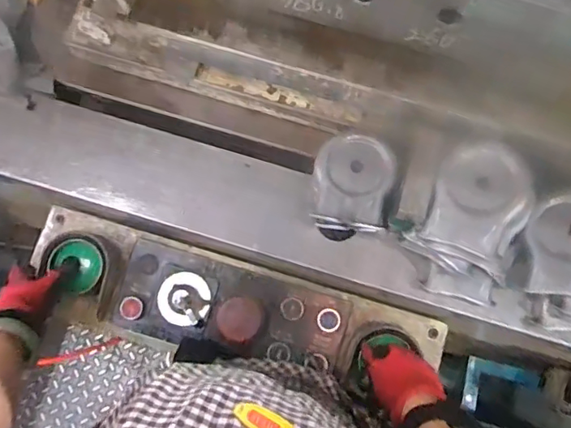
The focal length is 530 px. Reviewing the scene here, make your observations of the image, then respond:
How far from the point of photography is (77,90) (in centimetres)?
69.6

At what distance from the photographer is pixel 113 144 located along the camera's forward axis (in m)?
0.686

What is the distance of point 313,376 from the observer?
0.559 metres

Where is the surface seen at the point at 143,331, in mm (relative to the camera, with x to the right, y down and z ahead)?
(-182, 150, 674)

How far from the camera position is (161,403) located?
0.329m

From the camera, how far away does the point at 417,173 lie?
57.0 cm

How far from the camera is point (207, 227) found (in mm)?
684

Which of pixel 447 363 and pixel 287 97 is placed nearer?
pixel 287 97

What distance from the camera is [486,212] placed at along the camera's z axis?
55.7cm

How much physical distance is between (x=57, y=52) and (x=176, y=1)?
199mm

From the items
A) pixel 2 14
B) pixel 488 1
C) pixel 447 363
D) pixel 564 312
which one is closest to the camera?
pixel 488 1

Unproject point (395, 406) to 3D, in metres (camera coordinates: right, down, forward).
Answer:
(0.109, 0.192, 0.525)

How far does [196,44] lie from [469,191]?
0.340 metres

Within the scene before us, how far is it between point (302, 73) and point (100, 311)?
0.390 metres

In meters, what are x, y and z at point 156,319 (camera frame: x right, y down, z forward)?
(-0.165, 0.136, 0.678)

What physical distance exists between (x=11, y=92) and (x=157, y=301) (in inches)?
12.63

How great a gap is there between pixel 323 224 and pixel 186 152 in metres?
0.205

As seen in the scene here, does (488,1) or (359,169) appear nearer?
(488,1)

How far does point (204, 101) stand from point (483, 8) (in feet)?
1.225

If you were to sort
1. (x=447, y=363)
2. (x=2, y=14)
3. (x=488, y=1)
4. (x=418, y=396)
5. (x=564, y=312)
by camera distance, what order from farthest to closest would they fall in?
(x=447, y=363)
(x=2, y=14)
(x=564, y=312)
(x=418, y=396)
(x=488, y=1)

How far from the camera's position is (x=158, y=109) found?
0.717 m

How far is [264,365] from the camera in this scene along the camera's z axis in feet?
1.804

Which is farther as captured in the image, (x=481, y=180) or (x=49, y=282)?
(x=49, y=282)
